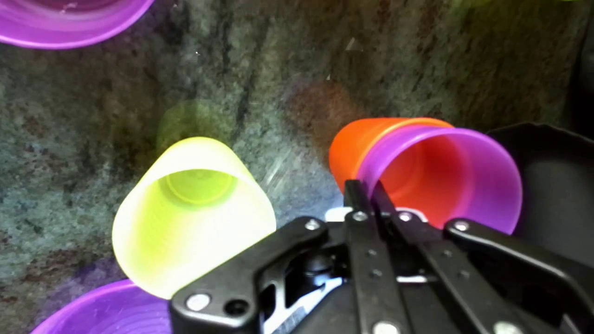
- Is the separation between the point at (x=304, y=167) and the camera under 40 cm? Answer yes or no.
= Yes.
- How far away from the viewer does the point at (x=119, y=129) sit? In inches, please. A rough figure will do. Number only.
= 9
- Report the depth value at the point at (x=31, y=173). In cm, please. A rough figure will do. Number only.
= 21
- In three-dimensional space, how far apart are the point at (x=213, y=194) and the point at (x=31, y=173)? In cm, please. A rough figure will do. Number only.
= 11
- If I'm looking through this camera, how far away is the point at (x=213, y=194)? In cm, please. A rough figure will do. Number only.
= 25
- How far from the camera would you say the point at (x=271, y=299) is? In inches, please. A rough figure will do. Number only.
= 4
